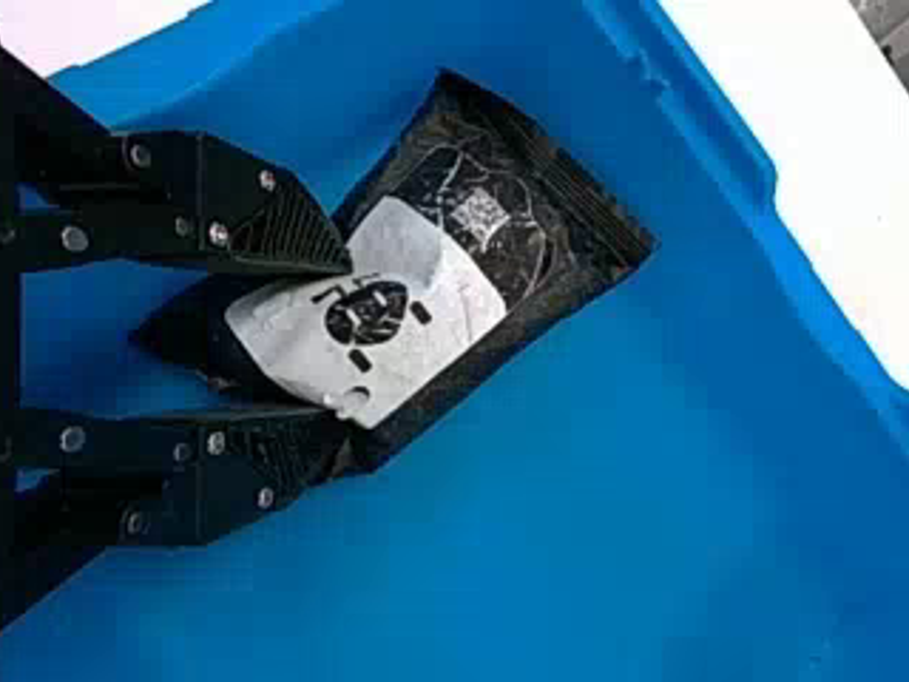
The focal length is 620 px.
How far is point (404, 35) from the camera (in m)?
0.180
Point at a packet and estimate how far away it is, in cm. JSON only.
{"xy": [450, 257], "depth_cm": 18.1}
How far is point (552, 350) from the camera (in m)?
0.228
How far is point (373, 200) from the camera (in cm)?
18.2
